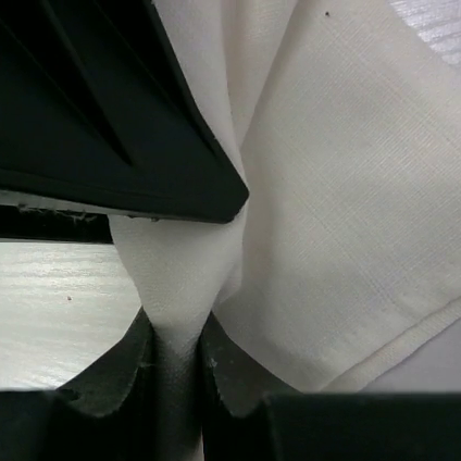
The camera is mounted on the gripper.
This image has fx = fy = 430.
<question>what's the side-to-side gap from the fingers to the cloth located at (386,217)
[cm]</question>
<answer>Right 5.9 cm</answer>
